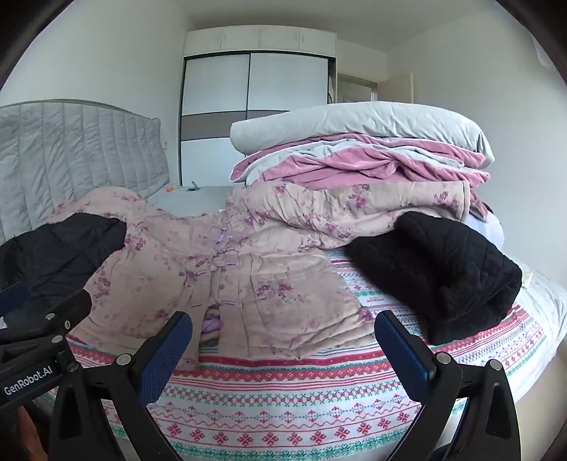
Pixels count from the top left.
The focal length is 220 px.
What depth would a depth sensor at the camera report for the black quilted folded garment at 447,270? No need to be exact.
31cm

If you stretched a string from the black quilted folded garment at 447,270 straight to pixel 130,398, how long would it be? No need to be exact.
43cm

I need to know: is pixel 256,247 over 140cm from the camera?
no

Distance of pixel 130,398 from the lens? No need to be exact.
4cm

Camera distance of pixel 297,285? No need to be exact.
41cm

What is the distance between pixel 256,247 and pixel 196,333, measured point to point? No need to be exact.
30cm

